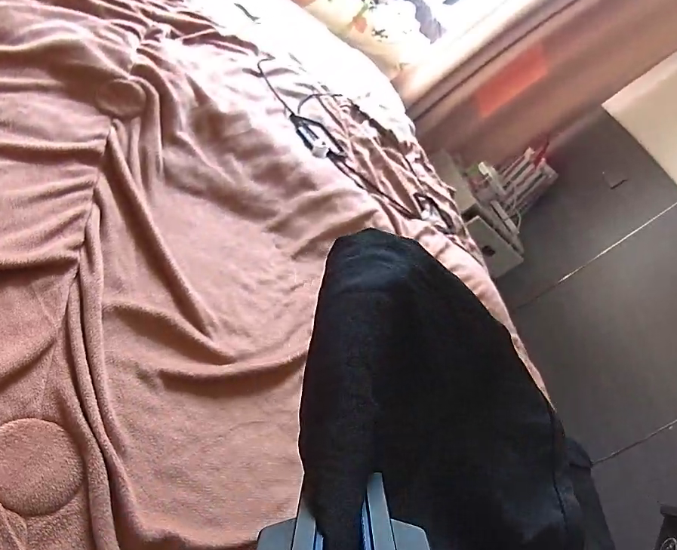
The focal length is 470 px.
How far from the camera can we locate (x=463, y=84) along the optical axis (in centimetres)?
154.9

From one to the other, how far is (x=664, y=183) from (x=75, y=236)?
6.281 feet

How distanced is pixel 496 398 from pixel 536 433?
20 mm

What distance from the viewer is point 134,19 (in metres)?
0.523

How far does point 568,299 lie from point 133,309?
166.9cm

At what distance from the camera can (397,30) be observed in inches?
59.27

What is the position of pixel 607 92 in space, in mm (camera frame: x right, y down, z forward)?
(1130, -840, 1643)

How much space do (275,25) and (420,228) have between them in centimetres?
67.6

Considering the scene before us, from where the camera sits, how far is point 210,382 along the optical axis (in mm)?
300

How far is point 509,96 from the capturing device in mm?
1615

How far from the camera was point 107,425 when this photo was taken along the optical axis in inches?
8.79

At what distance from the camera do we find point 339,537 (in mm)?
89

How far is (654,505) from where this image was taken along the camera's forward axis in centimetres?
110.5

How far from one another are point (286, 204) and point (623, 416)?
1401 mm

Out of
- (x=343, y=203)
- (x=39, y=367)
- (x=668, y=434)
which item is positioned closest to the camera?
(x=39, y=367)

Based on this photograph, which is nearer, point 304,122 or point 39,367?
point 39,367

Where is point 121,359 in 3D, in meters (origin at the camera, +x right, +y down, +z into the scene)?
(-0.134, 0.048, 0.260)

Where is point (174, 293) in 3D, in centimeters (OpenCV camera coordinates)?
(-12.0, 1.1, 32.8)

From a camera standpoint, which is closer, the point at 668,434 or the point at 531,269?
the point at 668,434

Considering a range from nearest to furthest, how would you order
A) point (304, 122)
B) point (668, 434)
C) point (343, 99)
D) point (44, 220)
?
point (44, 220) → point (304, 122) → point (343, 99) → point (668, 434)

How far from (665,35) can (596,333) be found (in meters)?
1.331

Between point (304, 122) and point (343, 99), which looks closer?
point (304, 122)

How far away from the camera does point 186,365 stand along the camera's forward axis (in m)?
0.293
